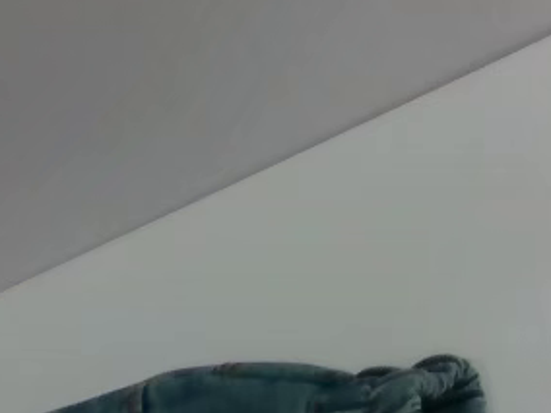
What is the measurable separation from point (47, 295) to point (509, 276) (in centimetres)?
21.8

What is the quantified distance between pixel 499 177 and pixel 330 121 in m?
0.08

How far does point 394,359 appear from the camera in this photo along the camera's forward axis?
1.293 feet

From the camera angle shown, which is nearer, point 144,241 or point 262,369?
point 262,369

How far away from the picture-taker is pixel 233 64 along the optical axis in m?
0.44

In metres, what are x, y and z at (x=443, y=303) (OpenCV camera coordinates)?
(0.057, 0.033, 0.398)

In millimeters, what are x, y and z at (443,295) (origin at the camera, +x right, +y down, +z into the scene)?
(58, 31, 401)

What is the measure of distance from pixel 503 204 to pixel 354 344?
2.81 inches

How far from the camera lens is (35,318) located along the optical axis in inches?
20.05

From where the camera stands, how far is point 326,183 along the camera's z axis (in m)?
0.47

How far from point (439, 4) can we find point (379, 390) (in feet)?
0.51

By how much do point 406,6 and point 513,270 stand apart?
0.11m

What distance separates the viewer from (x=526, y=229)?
0.40m

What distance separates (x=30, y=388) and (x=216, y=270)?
9.4cm

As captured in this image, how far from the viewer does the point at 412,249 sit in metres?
0.42

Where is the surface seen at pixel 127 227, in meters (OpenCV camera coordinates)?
(-0.064, 0.009, 0.508)

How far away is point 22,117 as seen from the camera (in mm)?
449

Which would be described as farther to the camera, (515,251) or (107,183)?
(107,183)

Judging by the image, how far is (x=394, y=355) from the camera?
39.5 cm

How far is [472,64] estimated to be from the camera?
459mm
